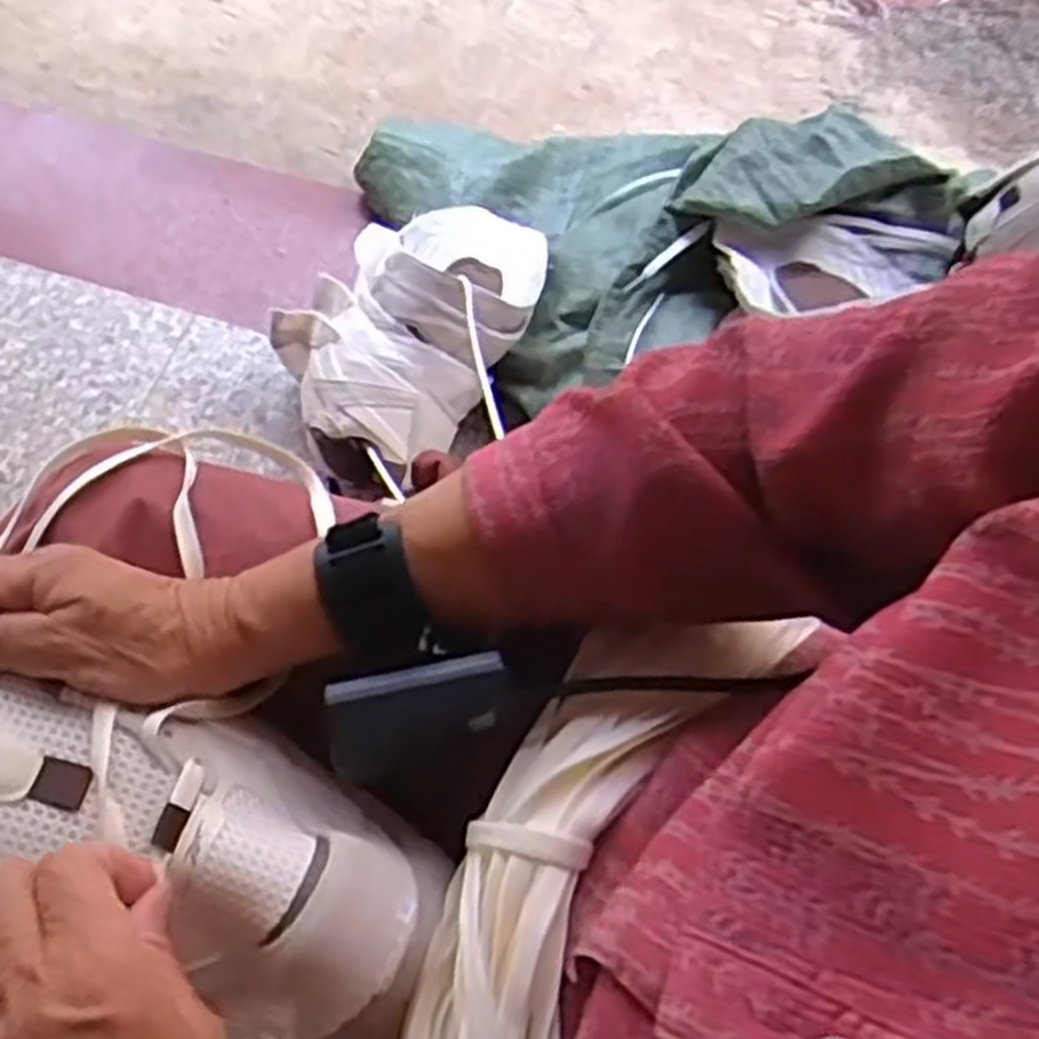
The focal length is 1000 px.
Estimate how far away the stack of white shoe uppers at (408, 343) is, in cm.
90.0
